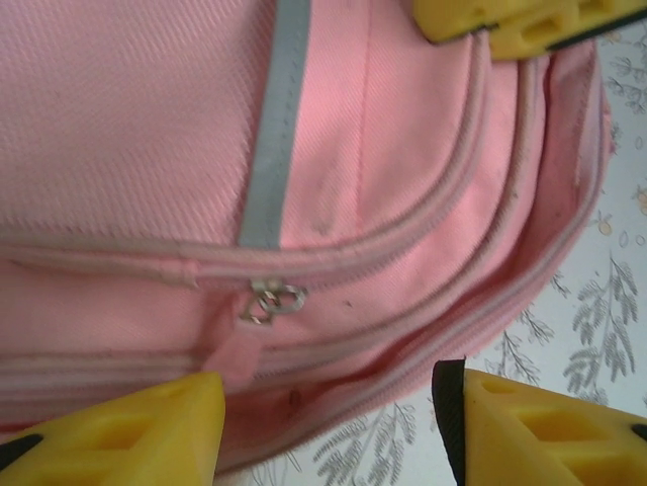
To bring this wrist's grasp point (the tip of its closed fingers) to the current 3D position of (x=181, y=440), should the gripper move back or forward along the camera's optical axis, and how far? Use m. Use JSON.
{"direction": "back", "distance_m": 0.025}

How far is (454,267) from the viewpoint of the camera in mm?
121

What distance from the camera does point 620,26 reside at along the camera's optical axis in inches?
4.36

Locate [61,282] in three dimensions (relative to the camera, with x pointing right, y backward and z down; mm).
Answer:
(-65, -95, 10)

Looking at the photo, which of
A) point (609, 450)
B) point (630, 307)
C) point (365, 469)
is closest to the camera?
point (609, 450)

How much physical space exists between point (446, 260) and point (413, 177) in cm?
3.2

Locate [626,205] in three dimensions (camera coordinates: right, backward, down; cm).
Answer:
(18.7, -24.3, -2.4)

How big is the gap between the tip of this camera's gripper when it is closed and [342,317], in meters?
0.02

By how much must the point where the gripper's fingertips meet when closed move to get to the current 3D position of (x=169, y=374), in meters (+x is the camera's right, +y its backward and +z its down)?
(-0.044, -0.012, 0.001)

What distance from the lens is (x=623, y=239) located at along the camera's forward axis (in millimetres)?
233

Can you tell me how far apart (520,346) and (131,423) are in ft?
0.62

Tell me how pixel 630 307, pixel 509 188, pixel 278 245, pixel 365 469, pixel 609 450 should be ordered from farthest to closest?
pixel 630 307 → pixel 365 469 → pixel 509 188 → pixel 278 245 → pixel 609 450

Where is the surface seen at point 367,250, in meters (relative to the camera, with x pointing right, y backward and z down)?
(0.010, -0.097, 0.002)

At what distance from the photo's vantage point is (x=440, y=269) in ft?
0.39

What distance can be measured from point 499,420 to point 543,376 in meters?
0.16

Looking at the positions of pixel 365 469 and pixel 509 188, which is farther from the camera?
pixel 365 469

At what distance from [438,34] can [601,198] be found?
0.637 feet

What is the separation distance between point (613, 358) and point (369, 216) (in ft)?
0.61

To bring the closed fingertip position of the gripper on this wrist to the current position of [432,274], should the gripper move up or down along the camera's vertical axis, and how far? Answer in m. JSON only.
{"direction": "up", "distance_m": 0.025}

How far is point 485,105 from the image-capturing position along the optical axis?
114mm

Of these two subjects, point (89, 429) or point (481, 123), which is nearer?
point (89, 429)

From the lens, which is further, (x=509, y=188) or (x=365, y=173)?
(x=509, y=188)

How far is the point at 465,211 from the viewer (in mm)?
122

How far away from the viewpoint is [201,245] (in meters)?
0.09

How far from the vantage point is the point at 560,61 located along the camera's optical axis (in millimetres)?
141

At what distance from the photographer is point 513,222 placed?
5.08 inches
